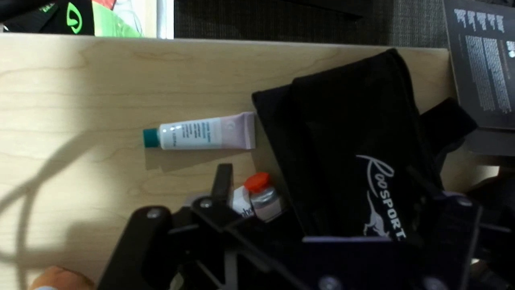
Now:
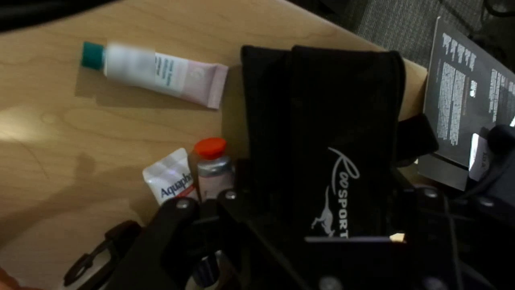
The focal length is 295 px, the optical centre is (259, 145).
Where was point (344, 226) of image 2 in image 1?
[398, 225]
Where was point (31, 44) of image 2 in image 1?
[111, 143]
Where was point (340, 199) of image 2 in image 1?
[384, 200]
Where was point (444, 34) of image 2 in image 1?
[455, 10]
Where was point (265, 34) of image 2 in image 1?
[276, 75]
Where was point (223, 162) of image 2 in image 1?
[271, 192]
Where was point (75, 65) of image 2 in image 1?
[142, 148]
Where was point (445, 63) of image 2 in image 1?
[466, 37]
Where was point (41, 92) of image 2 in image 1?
[124, 175]
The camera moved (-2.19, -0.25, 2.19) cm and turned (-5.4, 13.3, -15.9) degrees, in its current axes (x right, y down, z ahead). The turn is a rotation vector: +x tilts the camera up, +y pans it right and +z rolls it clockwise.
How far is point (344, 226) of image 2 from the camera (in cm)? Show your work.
Same point in image 1: (398, 225)
Lens distortion: small
Without the rotation = (398, 225) rotated by (5.4, -13.3, 15.9) degrees = (299, 214)
Disparity in x = 299 - 344 = -45 px
Pixels from centre = 299 - 259 = 40 px
Depth = (focal length * move right - pixels from centre * move ahead) / disparity = (295 * (-2.19) - 40 * 2.19) / (-45) = (-646.05 - 87.6) / (-45) = -733.65 / (-45) = 16.3 cm
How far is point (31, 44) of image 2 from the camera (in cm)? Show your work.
Same point in image 1: (111, 143)
Lens distortion: small
Without the rotation = (111, 143) rotated by (5.4, -13.3, 15.9) degrees = (22, 54)
Disparity in y = 54 - 44 = 10 px
Pixels from centre = 54 - 145 = -91 px
Depth = (focal length * move down - pixels from centre * move ahead) / disparity = (295 * (-0.25) - (-91) * 2.19) / 10 = (-73.75 - (-199.29)) / 10 = 125.54 / 10 = 12.6 cm
